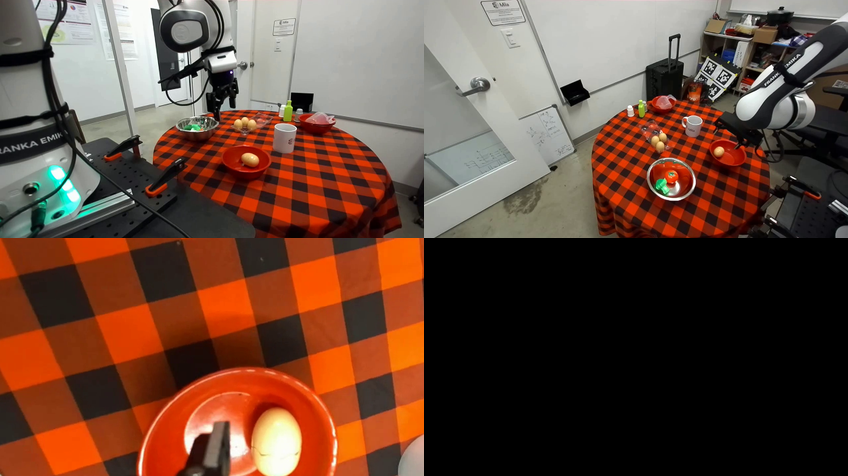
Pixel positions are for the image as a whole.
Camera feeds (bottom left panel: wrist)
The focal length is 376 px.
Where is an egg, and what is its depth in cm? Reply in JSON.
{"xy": [276, 448], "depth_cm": 31.9}
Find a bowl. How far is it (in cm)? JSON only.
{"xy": [315, 448], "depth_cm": 33.6}
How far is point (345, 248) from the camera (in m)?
0.322
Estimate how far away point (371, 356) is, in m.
0.361
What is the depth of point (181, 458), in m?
0.349
